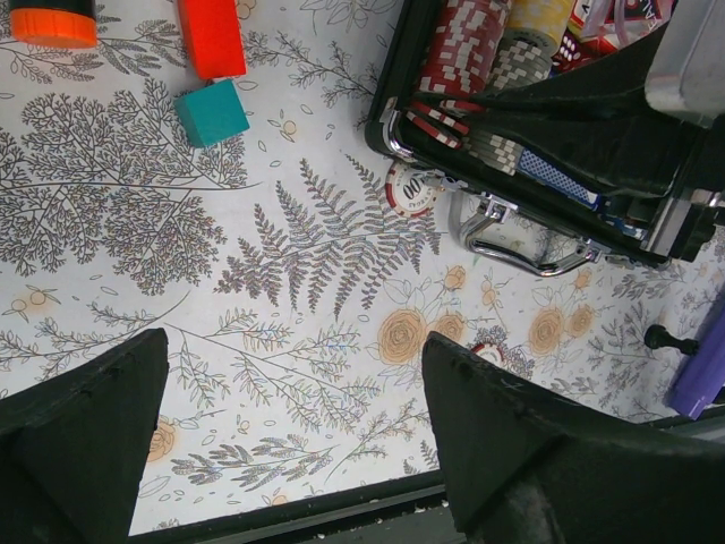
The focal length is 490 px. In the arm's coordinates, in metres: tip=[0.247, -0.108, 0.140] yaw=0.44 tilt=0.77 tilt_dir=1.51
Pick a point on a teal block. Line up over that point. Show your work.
Teal block: at (210, 112)
Where the gripper would land: (191, 264)
Error right in the picture ≈ 0.005 m
Error up in the picture ≈ 0.076 m
Picture right, in the arm's axes = (cos(yaw), sin(yaw)) = (cos(0.44), sin(0.44)) = (0.905, 0.426)
Picture up, in the arm's axes = (-sin(yaw), cos(yaw)) = (-0.426, 0.905)
Move = error right × picture right + error up × picture up = 0.005 × (0.905, 0.426) + 0.076 × (-0.426, 0.905) = (-0.028, 0.071) m
Goal = tip + move = (0.247, -0.108) + (-0.028, 0.071) = (0.219, -0.037) m
Distance to move = √((-0.028)² + 0.071²) = 0.076 m
Lined up already (within 0.02 m)? 0.076 ≥ 0.02, so no
